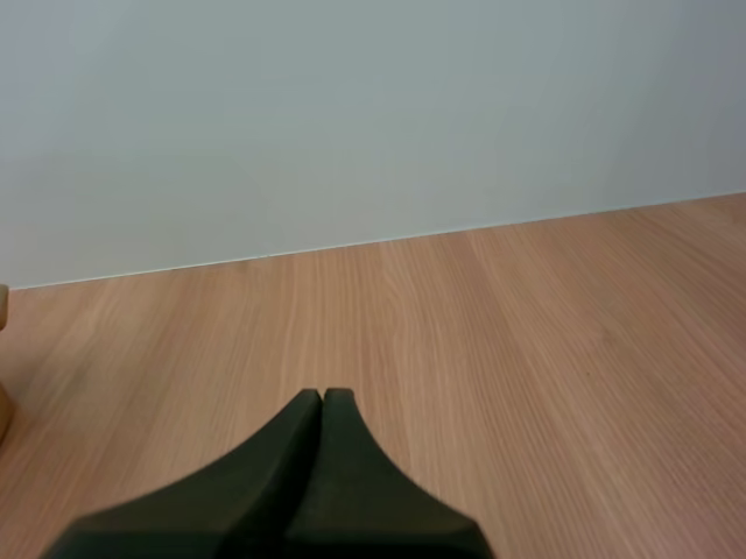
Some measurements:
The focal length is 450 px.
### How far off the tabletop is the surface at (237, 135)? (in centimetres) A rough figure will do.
12 centimetres

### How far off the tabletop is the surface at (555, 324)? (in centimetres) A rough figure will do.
0 centimetres

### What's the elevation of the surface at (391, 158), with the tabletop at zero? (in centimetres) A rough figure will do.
8 centimetres

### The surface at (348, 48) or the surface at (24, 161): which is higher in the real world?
The surface at (348, 48)

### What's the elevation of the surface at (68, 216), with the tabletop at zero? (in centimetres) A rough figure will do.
7 centimetres

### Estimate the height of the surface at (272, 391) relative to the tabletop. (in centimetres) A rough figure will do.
0 centimetres

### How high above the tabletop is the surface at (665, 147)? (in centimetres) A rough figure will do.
6 centimetres

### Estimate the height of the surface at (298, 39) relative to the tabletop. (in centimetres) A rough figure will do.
18 centimetres

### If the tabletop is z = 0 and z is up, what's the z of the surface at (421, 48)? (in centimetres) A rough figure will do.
17 centimetres

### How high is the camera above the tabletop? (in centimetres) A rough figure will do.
22 centimetres

